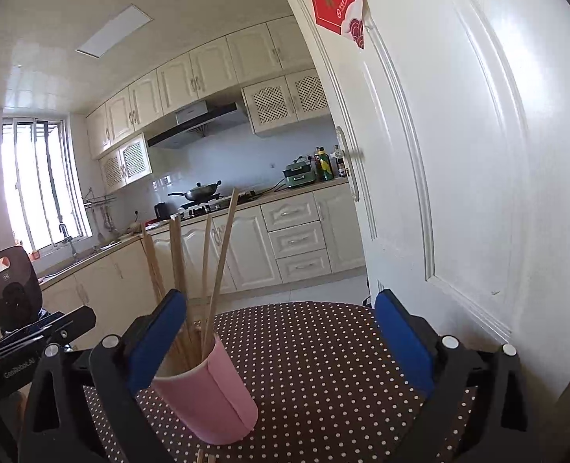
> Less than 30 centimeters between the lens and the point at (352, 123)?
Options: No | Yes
No
